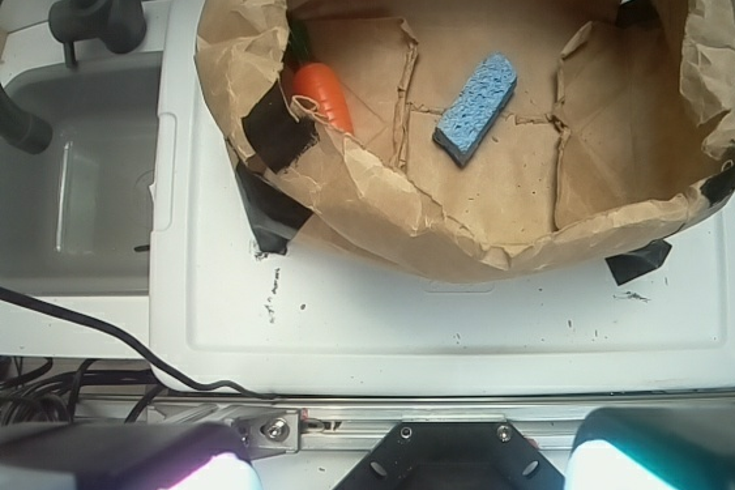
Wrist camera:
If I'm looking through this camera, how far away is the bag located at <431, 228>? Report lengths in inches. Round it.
approx. 6 inches

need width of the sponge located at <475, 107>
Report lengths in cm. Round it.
approx. 3 centimetres

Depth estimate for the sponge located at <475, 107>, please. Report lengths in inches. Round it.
approx. 10 inches

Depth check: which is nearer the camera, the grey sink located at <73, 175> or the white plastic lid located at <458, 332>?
the white plastic lid

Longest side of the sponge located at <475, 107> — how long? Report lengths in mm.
approx. 69 millimetres

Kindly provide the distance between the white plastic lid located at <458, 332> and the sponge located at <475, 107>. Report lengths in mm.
approx. 142 millimetres

